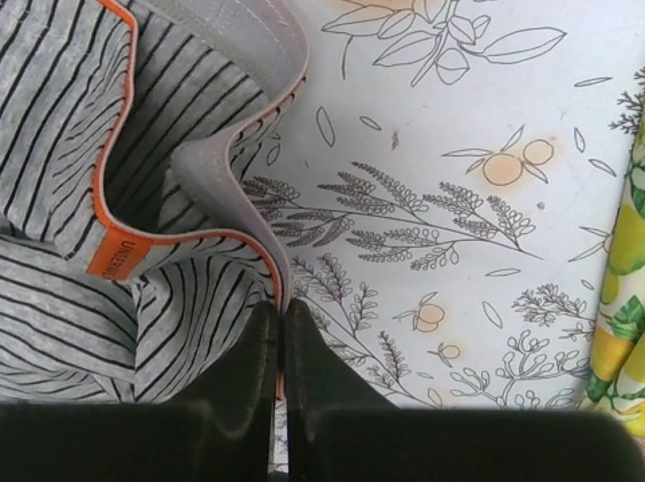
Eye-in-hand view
The picture puts point (378, 8) at a depth of 14.3 cm.
The estimated depth of point (3, 76) from the camera is 14.9 cm.
The nearer to the camera, of point (547, 221) and point (496, 366), is point (547, 221).
The camera is separated from point (124, 94) by 14.4 cm.
Seen from the camera, point (516, 102) lies at a depth of 15.3 cm.
